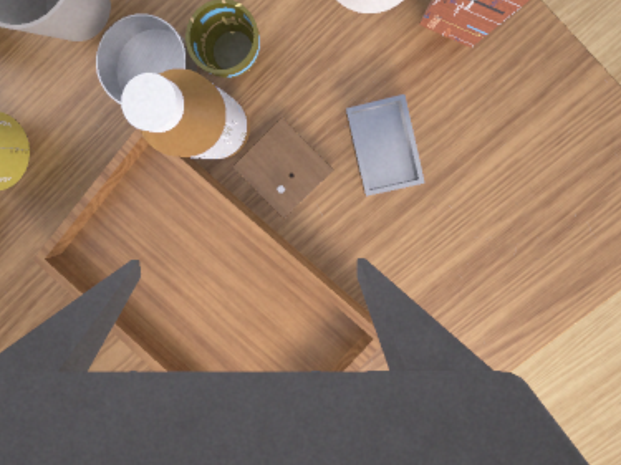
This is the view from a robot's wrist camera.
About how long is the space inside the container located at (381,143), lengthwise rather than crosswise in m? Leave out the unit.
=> 0.06
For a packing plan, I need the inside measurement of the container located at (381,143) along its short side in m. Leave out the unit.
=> 0.04
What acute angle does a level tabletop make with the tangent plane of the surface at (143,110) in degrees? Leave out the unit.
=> 0
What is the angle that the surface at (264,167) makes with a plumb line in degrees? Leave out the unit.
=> 90
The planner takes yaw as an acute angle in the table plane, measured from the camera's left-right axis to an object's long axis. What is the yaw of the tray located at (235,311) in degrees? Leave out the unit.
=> 41
